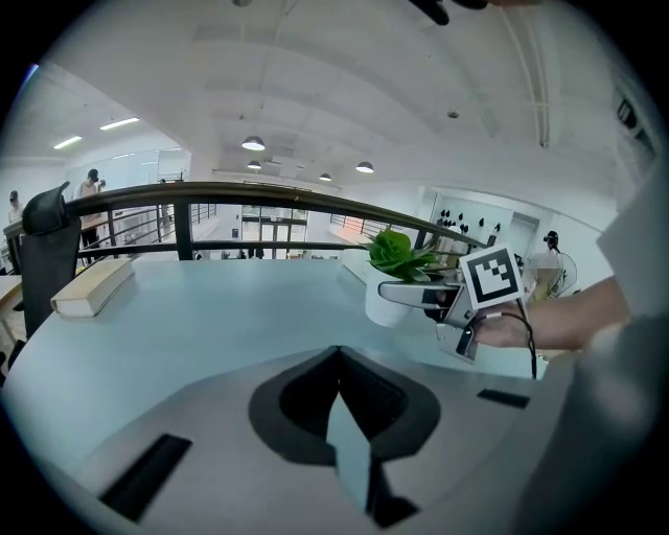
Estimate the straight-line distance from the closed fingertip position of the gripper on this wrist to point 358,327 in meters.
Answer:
0.209

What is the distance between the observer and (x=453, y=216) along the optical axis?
4.350 m

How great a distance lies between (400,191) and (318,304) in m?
5.371

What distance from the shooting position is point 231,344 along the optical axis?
0.678 ft

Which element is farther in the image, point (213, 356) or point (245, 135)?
point (245, 135)

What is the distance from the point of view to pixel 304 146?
15.758ft

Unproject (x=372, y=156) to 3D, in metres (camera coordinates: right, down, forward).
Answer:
(1.399, -4.040, 4.939)

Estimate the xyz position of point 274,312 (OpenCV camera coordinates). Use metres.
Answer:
(-0.120, 0.092, 0.301)

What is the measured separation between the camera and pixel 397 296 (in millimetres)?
199

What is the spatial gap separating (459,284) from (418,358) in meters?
0.165

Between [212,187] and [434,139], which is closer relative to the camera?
[212,187]

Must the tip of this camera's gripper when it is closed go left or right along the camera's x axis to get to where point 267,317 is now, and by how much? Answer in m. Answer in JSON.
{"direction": "left", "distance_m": 0.137}

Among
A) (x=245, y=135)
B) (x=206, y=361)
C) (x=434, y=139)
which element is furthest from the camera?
(x=245, y=135)

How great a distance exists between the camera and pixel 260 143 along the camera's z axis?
8.835 ft

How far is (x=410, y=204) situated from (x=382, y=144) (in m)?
2.158

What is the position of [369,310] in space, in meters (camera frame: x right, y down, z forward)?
(0.061, 0.074, 0.261)

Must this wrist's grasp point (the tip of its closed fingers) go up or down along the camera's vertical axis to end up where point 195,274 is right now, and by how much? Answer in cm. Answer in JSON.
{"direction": "up", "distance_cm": 3.5}

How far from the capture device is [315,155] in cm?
535.1

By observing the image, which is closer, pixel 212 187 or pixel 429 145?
pixel 212 187

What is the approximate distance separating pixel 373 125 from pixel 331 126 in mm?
1207

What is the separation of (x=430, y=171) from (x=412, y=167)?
0.610m

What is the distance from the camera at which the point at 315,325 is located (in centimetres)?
29.1

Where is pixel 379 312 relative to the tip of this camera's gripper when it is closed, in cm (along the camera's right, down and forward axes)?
(6.6, 2.0, 13.4)

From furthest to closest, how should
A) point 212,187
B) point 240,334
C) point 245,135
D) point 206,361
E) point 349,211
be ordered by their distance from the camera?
point 245,135, point 349,211, point 212,187, point 240,334, point 206,361

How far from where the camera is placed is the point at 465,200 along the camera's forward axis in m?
3.949

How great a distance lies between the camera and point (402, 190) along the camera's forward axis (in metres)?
4.498

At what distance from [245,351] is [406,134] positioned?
5.412 metres
